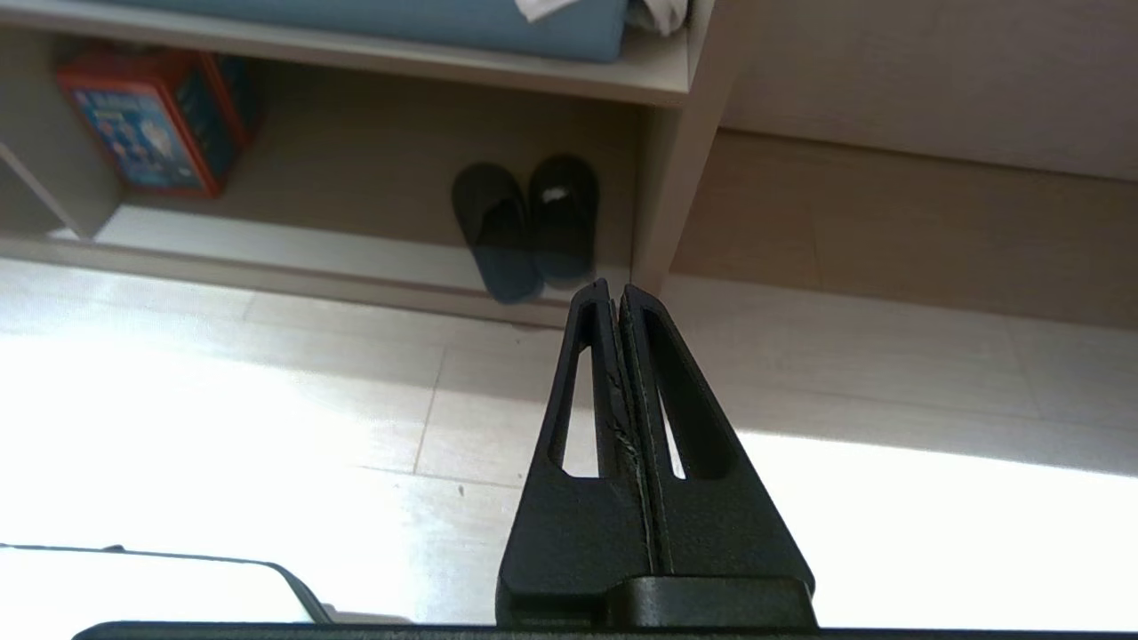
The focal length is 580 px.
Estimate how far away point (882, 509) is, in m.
0.771
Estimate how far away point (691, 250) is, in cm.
99.1
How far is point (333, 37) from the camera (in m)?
0.545
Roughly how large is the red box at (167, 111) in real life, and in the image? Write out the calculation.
Real size ≈ 17.4 cm
Opposite edges: (106, 152), (208, 84)
Size in pixels = √((208 − 106)² + (152 − 84)²) = 123 px
